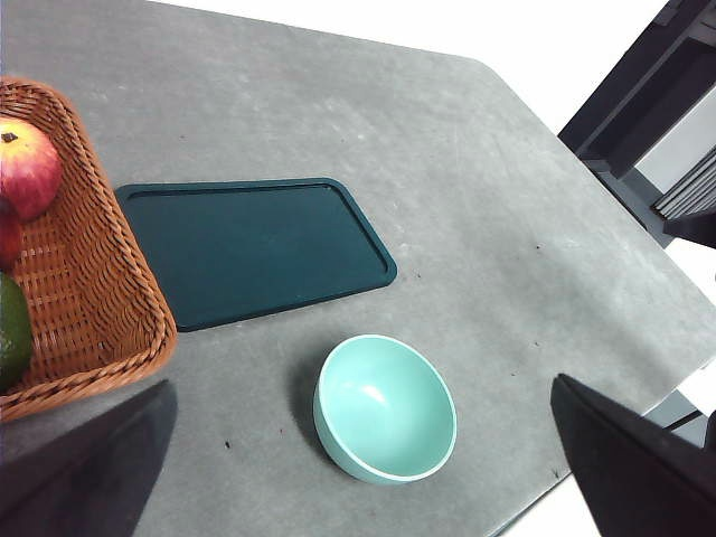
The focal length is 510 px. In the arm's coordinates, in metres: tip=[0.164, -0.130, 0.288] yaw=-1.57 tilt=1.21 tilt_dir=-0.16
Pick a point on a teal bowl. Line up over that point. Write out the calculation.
Teal bowl: pixel (386, 408)
Where the gripper would land: below the image
Error right in the image ≈ 0.128 m
Error up in the image ≈ 0.171 m
Image right, in the arm's axes = (cos(yaw), sin(yaw)) = (cos(-1.57), sin(-1.57)) = (0.001, -1.000)
Image up, in the arm's axes = (-sin(yaw), cos(yaw)) = (1.000, 0.001)
Move = error right × image right + error up × image up = 0.128 × (0.001, -1.000) + 0.171 × (1.000, 0.001) = (0.171, -0.128) m
Target = tip + move = (0.164, -0.130) + (0.171, -0.128) = (0.335, -0.258) m
Distance to move = √(0.171² + (-0.128)²) = 0.214 m
Lined up before moving (within 0.02 m)? 0.214 ≥ 0.02, so no
